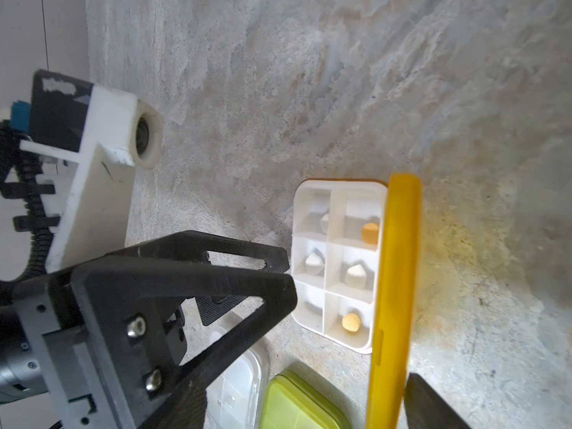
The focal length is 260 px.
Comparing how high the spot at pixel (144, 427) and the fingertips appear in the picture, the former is lower.
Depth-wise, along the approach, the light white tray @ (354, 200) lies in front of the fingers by 9.5 centimeters.
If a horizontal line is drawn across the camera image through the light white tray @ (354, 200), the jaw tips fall below it.
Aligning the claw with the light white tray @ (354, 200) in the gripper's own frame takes 3.3 centimeters to the right and 3.2 centimeters up.
